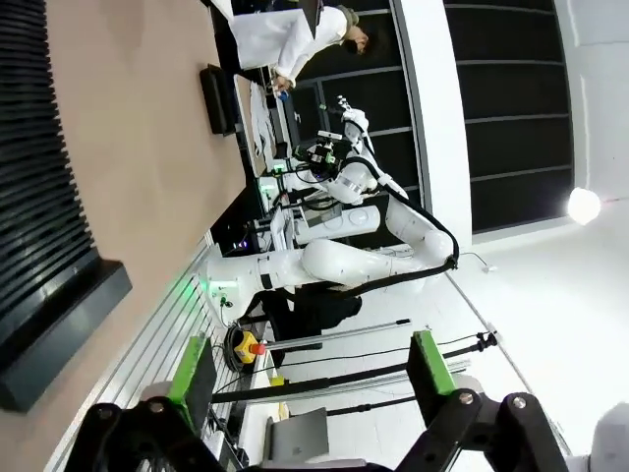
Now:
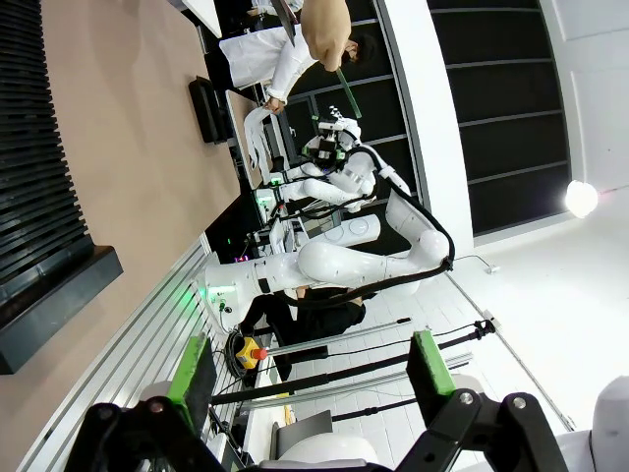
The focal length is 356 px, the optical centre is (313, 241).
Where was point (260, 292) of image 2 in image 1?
[262, 288]
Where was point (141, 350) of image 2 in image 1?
[141, 348]
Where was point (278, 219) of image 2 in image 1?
[279, 208]
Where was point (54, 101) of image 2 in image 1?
[57, 100]
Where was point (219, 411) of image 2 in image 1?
[216, 406]
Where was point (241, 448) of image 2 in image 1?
[236, 445]
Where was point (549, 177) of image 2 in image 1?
[552, 180]
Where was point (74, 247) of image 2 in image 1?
[80, 263]
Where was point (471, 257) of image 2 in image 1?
[468, 254]
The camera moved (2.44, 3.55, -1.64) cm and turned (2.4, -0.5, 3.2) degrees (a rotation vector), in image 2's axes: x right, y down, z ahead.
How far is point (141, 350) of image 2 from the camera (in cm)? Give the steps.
Match in image 1: (141, 348)
Lens distortion: too large to triangulate
Depth ≈ 61.5 cm
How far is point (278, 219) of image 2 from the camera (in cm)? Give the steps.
Match in image 1: (279, 208)
Lens distortion: small
Without the rotation = (279, 208) rotated by (-2.4, 0.5, -3.2) degrees = (281, 225)
Parallax in y = 225 − 219 = 6 px, too small to triangulate
Depth ≈ 245.2 cm
